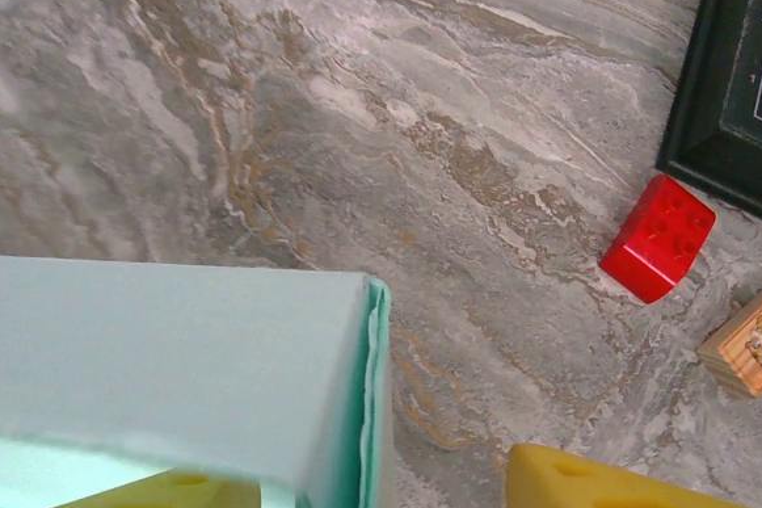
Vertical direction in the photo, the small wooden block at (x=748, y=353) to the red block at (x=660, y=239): up.
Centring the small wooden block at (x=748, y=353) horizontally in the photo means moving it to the left.
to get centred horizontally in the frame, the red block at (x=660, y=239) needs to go left.
